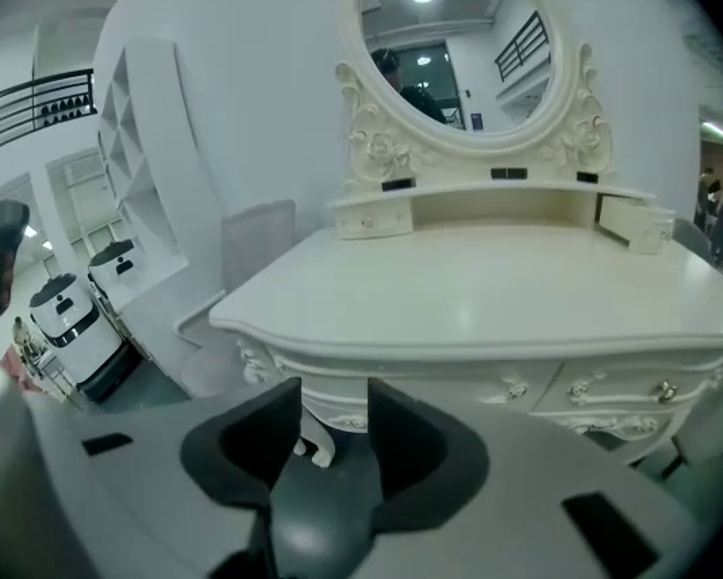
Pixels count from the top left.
1. How far does the camera sit from the spot at [157, 211]? Round it.
It's roughly 36 inches from the lens.
2. Find the distance between the spot at [277, 226] and the spot at [257, 415]. Round it.
My estimate is 26 inches.
3. closer to camera: the spot at [257, 415] or the spot at [277, 226]?
The spot at [257, 415] is closest.
4. Looking at this photo, what's the depth of the spot at [189, 171]? Round it.
That's 24 inches.
5. depth from camera for the spot at [447, 134]
Round it.
I'd say 15 inches.
6. depth of the spot at [242, 156]
Round it.
23 inches.
7. What's the range from the camera to the spot at [215, 115]? Round it.
20 inches, roughly.
